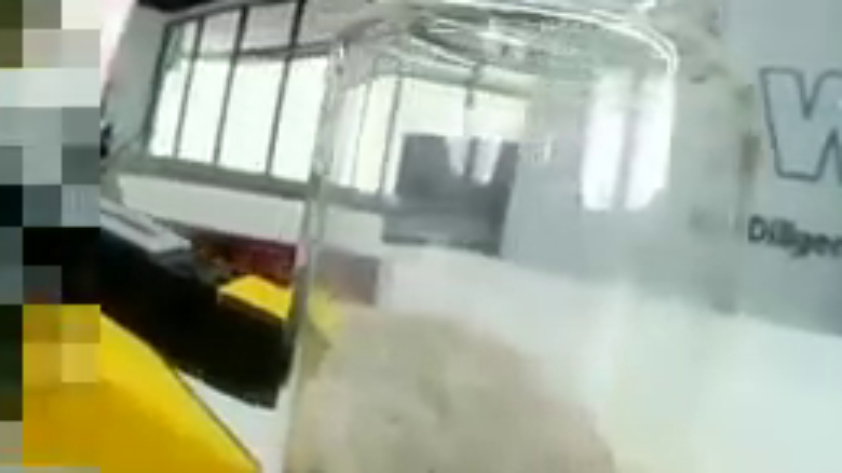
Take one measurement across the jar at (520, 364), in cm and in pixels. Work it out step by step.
Physical span ≈ 5.9 cm
Edges: (299, 335), (701, 388)
Span in the image = √((701 - 299)² + (388 - 335)²) = 405 px
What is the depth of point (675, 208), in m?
0.09
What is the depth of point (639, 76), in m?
0.09
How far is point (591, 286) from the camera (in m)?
0.09
